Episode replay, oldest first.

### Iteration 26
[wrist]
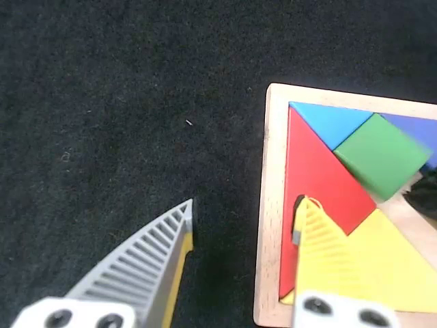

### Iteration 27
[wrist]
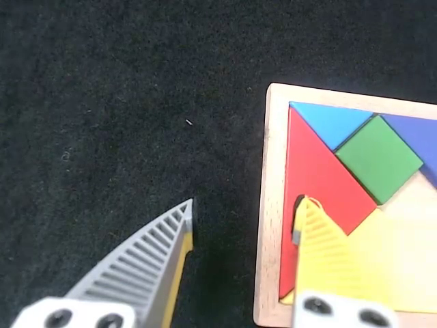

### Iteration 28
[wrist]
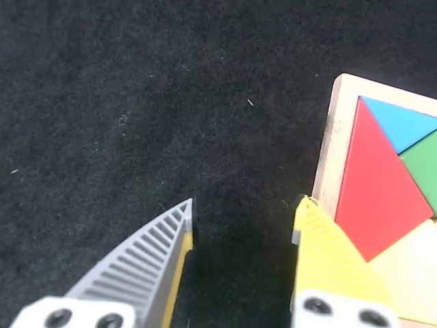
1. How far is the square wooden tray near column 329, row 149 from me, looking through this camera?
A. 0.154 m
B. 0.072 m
A
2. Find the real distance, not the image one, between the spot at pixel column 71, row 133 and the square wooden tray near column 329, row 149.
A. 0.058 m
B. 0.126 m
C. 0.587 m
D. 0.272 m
B
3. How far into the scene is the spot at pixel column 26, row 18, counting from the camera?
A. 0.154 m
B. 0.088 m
A
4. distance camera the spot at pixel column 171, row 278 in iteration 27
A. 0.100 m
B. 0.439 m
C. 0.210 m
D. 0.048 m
A
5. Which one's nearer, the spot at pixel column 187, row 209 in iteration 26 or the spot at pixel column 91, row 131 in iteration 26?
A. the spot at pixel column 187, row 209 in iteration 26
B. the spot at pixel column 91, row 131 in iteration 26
A
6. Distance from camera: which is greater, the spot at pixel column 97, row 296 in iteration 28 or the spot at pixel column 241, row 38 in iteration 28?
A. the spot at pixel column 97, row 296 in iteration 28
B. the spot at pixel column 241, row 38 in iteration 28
B
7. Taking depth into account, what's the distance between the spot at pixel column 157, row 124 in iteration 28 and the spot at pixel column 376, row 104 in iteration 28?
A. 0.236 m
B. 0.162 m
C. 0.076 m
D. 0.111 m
D
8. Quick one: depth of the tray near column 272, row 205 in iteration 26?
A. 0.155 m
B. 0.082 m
A
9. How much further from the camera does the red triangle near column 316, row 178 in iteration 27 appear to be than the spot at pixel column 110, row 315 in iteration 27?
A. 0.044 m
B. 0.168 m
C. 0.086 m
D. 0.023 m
C
